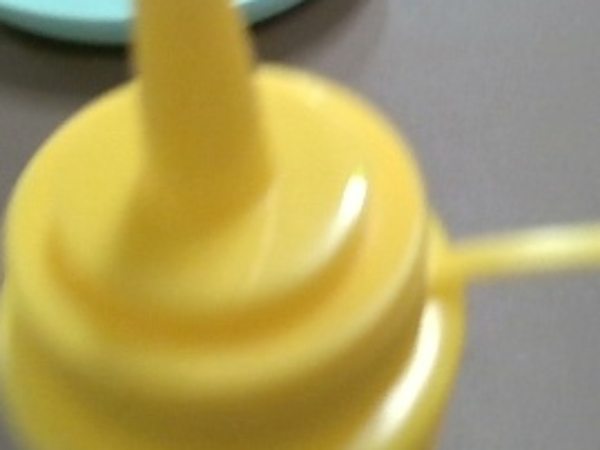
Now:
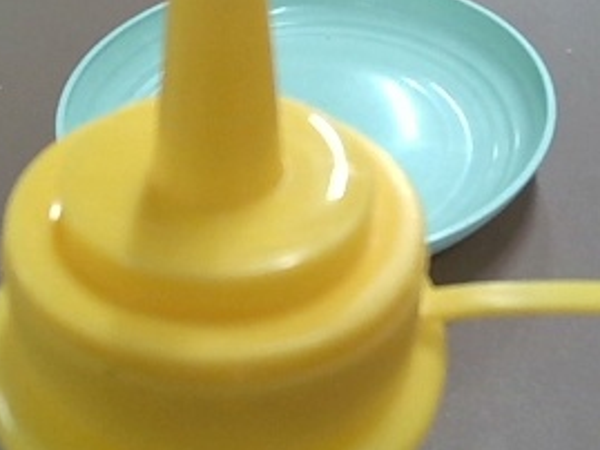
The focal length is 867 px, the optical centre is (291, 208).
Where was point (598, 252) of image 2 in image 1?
[431, 18]
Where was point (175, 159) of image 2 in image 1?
moved
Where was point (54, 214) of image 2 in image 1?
moved
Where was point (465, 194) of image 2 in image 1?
out of view
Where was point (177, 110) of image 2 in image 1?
moved
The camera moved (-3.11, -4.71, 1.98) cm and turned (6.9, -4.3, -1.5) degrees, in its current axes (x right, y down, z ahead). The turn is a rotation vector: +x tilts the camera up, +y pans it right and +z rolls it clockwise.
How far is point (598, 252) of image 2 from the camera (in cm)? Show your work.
Match in image 1: (431, 18)
Lens distortion: small
With the camera's turn undone = (431, 18) rotated by (-6.9, 4.3, 1.5) degrees = (499, 128)
Disparity in y = 128 - 252 = -124 px
Pixels from centre = 128 - 208 = -80 px
Depth = (focal length × move down - pixels from centre × move ahead) / disparity = (867 × (-4.71) - (-80) × 1.98) / (-124) = (-4083.57 - (-158.4)) / (-124) = -3925.17 / (-124) = 31.7 cm
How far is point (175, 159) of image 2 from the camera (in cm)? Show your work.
Match in image 1: it moved, so can't triangulate
Depth by eye ≈ 7.6 cm
